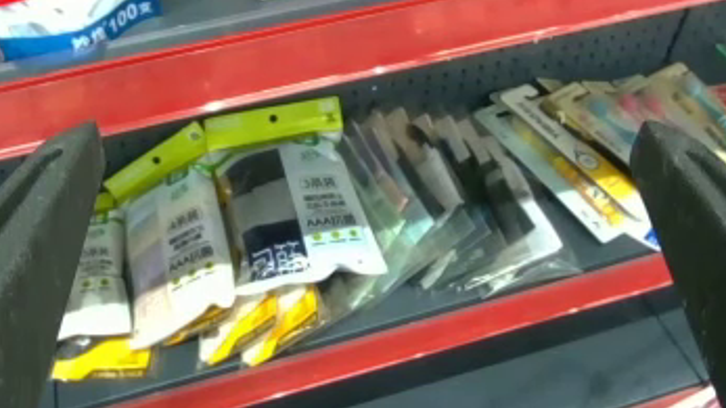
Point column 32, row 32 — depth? Looks like 0.336 m.
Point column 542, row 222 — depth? Looks like 0.769 m.
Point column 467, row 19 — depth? Looks like 0.406 m.
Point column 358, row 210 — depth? Looks like 0.699 m.
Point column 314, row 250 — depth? Looks like 0.656 m.
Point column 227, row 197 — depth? Looks like 0.712 m.
